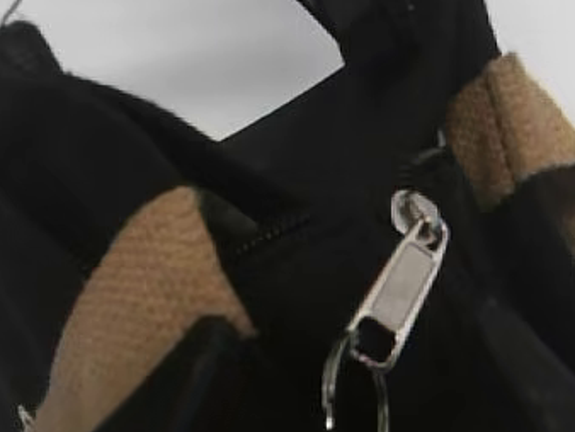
Does the spot at pixel 109,7 appear deeper in the image than the zipper at 398,281? Yes
Give the depth of the spot at pixel 233,293 relative to the camera. [millimetres] 128mm
is the spot at pixel 392,278 behind the spot at pixel 424,133 depth-wise No
